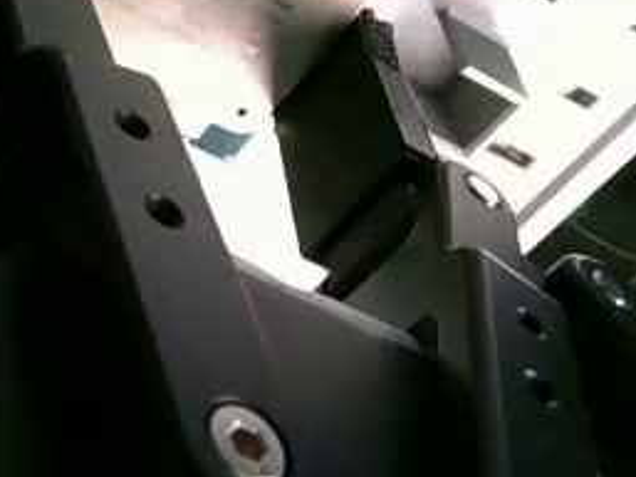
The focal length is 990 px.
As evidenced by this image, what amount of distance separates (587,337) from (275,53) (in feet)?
0.20

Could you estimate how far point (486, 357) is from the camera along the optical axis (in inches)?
3.89

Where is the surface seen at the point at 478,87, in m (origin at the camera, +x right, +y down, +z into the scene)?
(0.065, -0.063, 0.418)

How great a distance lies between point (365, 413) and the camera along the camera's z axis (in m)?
0.09

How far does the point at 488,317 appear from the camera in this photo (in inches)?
4.11

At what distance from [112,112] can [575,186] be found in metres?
0.43

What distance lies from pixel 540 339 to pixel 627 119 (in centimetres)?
38.3

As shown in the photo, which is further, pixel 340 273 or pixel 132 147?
pixel 340 273

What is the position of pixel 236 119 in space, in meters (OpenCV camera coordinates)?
(-0.014, -0.020, 0.163)

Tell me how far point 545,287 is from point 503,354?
3.5cm

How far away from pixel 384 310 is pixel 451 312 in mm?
15

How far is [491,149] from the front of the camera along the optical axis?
473 mm

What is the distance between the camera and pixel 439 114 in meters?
0.42

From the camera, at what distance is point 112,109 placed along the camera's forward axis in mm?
89

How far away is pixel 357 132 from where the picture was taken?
147 millimetres

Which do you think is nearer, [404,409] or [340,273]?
[404,409]

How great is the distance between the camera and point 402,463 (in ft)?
0.29

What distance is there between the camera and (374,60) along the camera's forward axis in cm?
14.9

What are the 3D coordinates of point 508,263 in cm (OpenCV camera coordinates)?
(2.2, 0.3, 12.2)

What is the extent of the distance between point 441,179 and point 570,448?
4.7cm
